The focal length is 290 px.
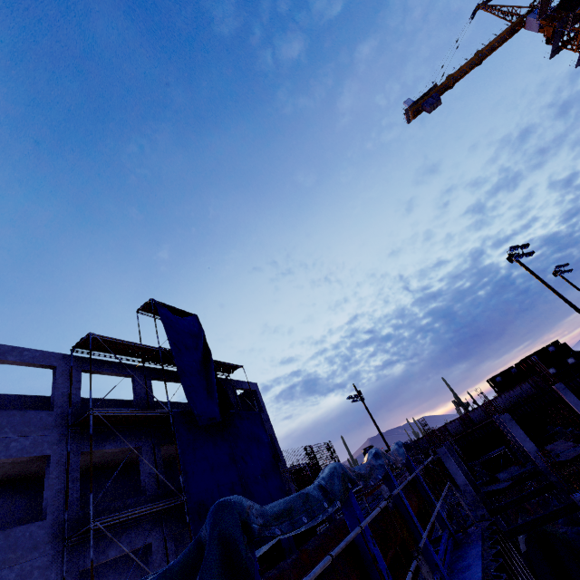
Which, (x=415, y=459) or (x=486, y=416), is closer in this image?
(x=415, y=459)

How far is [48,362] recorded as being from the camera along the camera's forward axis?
1359 cm

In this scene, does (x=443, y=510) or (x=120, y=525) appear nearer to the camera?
(x=120, y=525)

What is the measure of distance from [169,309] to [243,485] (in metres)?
12.5

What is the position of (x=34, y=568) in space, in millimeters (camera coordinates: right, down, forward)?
(-8254, 9016, 9383)

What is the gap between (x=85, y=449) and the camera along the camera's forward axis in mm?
12625

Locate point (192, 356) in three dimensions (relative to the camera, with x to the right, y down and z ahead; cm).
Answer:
(-633, 433, 1884)

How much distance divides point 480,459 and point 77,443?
3552 centimetres

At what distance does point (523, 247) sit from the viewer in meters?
26.9

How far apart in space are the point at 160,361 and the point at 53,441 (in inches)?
234

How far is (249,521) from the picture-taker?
1831mm

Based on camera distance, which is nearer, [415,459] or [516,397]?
[415,459]

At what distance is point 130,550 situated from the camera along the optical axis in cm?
1169

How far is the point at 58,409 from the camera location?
41.7 feet

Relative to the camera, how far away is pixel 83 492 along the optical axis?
15.0 meters

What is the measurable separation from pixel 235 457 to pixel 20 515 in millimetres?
9578

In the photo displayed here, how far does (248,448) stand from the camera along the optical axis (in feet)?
59.9

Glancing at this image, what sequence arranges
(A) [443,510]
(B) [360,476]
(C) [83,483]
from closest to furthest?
1. (B) [360,476]
2. (C) [83,483]
3. (A) [443,510]

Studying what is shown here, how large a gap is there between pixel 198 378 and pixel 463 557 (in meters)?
16.0

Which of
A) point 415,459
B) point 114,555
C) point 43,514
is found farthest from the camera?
point 415,459

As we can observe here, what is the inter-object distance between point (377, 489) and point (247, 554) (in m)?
32.0

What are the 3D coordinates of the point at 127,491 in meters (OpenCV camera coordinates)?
(-9.33, 11.57, 16.64)

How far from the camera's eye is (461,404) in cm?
5647
